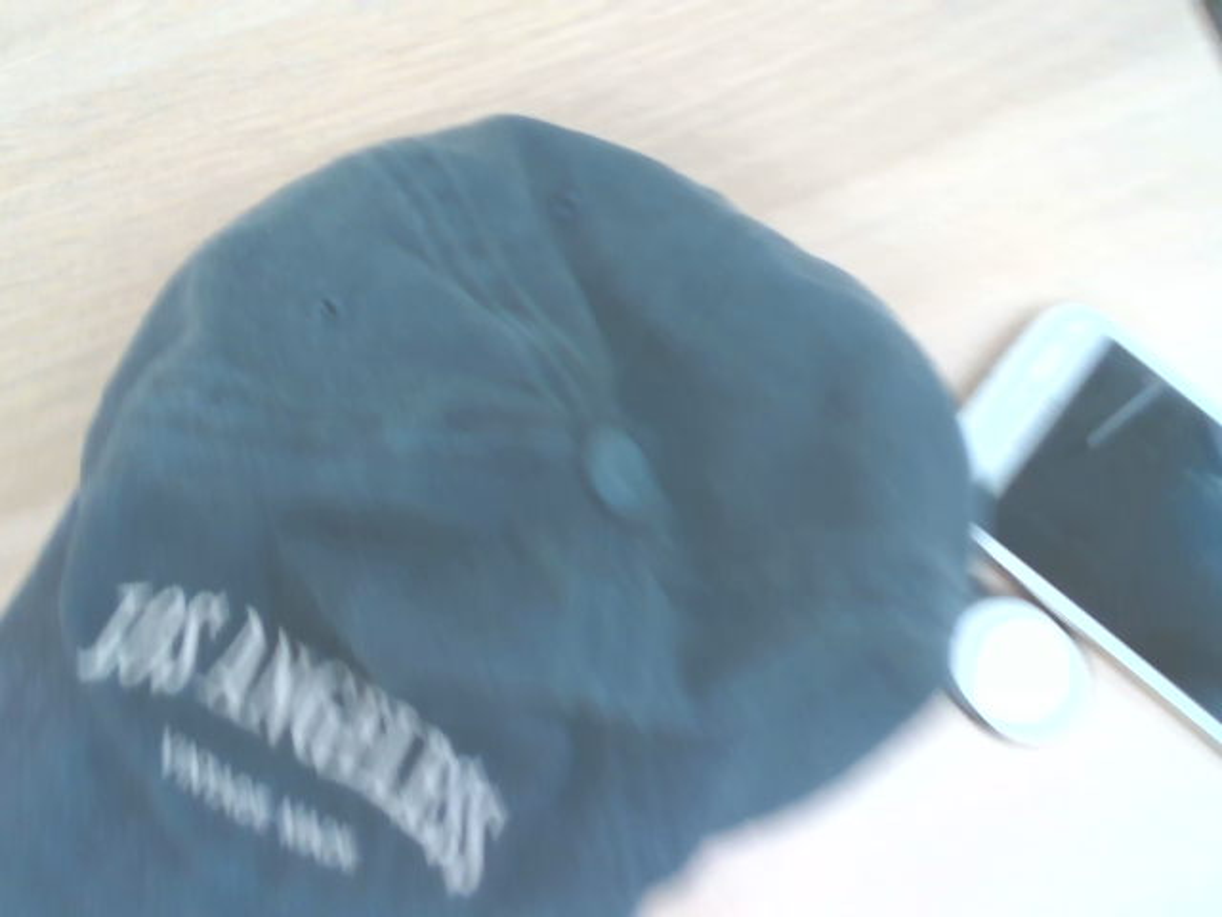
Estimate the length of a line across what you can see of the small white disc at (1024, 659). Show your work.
True size ≈ 3.3 cm
Edge pixels: (980, 721), (1053, 621)
Apparent size = √((1053 − 980)² + (721 − 621)²) = 124 px
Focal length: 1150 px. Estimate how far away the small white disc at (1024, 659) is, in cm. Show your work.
Distance from the camera = focal length × true size / apparent size = 1150 × 3.3 / 124 = 30.6 cm
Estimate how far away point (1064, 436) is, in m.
0.313
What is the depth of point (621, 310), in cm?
26.2
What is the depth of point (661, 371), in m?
0.257
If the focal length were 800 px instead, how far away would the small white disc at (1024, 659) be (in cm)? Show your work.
Distance from the camera = focal length × true size / apparent size = 800 × 3.3 / 124 = 21.3 cm
